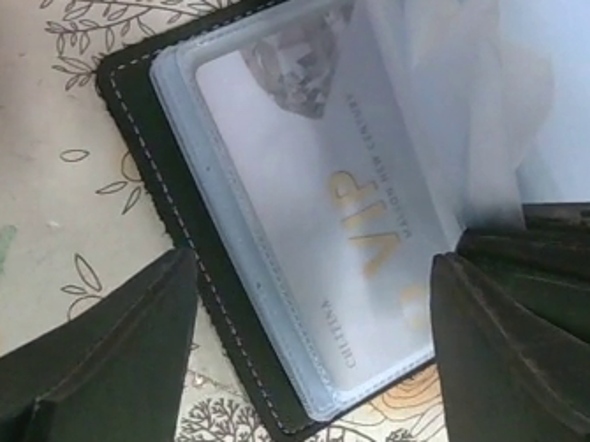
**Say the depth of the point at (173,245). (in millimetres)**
183

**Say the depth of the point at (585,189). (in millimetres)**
196

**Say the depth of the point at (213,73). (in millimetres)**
170

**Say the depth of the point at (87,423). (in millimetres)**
82

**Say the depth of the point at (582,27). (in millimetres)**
195

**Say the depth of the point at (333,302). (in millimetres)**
190

